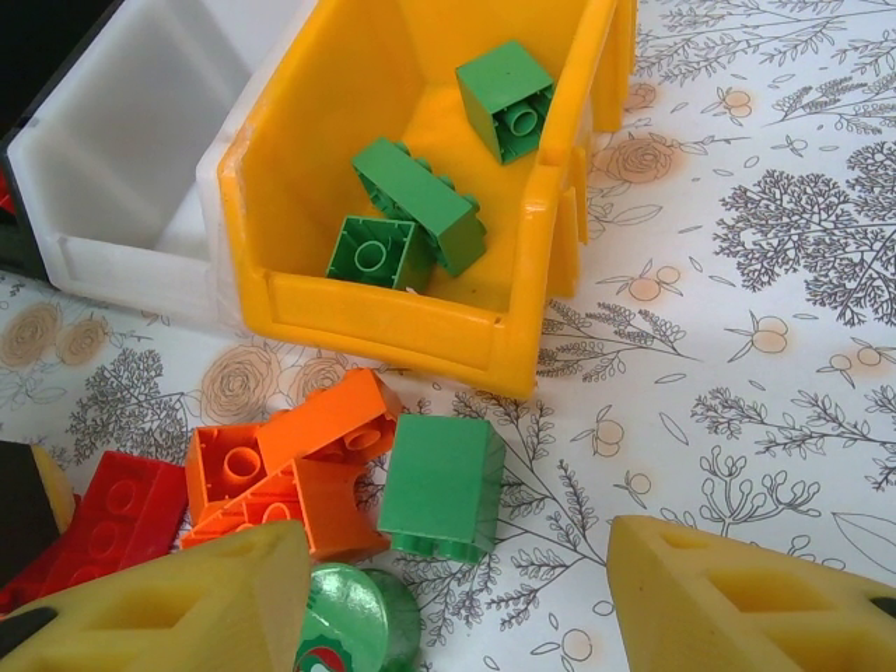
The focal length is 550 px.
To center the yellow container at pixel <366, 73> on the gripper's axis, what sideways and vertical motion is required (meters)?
left by 0.04 m and up by 0.08 m

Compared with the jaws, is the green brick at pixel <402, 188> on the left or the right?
left

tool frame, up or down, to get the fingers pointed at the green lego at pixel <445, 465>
down

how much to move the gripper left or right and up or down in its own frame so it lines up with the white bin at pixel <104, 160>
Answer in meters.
left by 0.17 m and up by 0.04 m

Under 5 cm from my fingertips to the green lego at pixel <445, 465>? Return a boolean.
false

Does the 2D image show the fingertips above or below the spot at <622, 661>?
above

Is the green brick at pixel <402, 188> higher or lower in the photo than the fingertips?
higher

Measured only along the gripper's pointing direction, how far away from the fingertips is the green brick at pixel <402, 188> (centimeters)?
16 cm

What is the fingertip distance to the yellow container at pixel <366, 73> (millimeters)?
223 mm

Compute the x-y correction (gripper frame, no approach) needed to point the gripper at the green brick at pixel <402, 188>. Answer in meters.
left by 0.02 m and up by 0.03 m

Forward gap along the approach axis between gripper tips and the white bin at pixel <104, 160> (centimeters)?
21 cm

